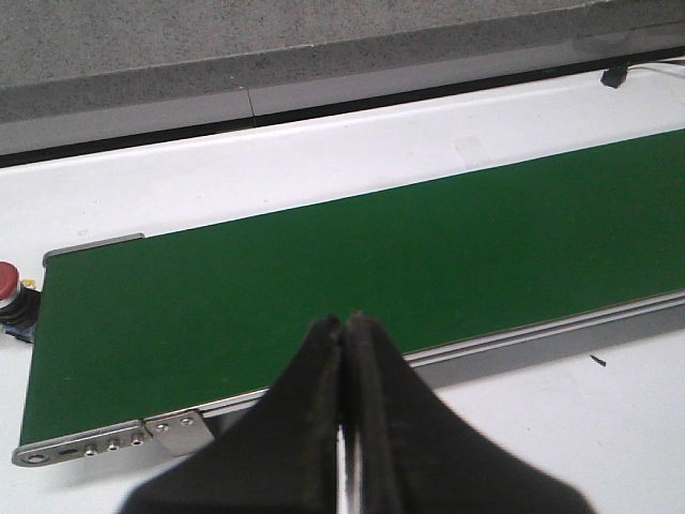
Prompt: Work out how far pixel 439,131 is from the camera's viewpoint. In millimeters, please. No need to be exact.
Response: 583 mm

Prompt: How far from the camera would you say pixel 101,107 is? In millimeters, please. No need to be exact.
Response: 544 mm

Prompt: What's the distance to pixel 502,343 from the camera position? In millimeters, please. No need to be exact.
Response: 361 mm

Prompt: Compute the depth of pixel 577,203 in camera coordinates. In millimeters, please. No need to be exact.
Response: 418 mm

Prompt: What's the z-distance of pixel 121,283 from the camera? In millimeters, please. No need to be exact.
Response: 395 mm

